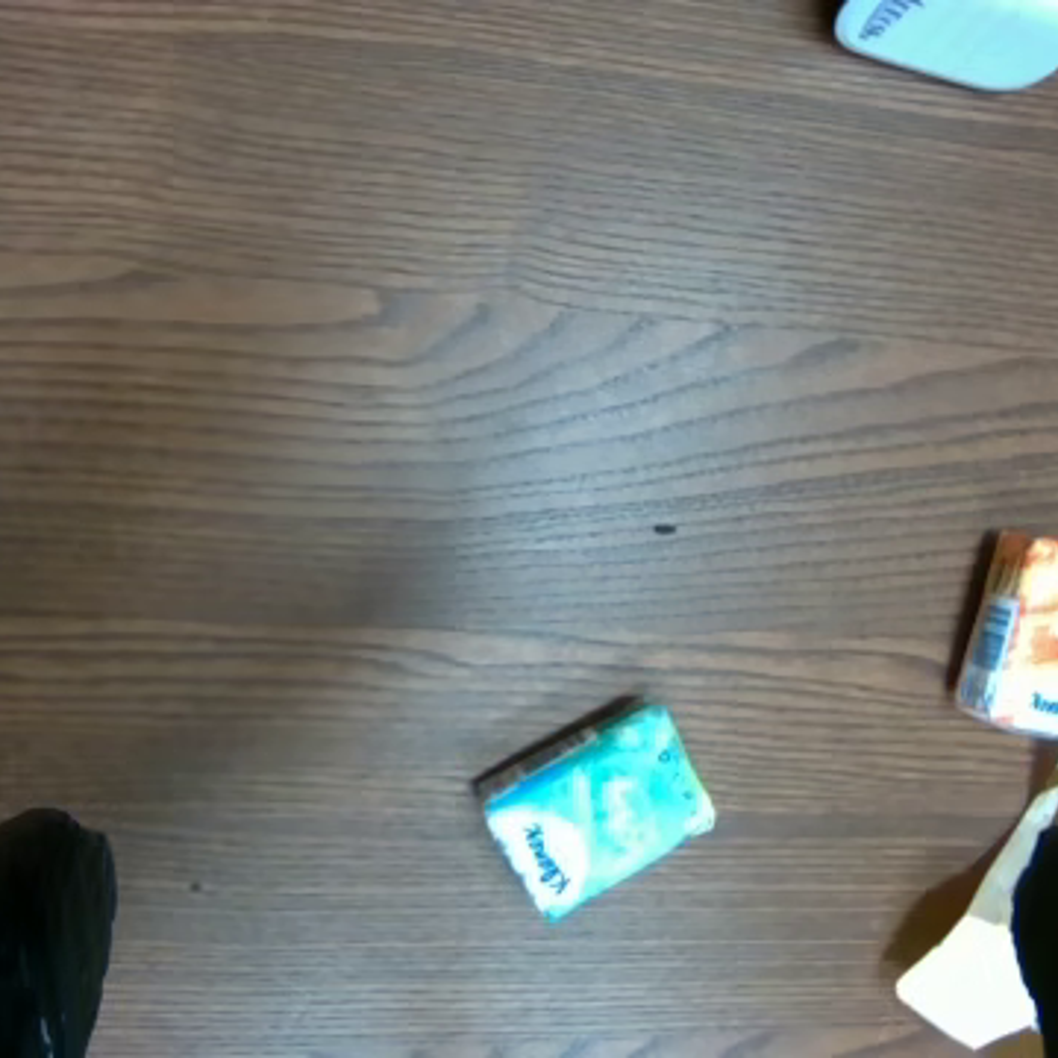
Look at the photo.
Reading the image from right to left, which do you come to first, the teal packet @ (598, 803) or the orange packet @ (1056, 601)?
the orange packet
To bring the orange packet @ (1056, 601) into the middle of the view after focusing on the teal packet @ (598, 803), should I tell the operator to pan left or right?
right
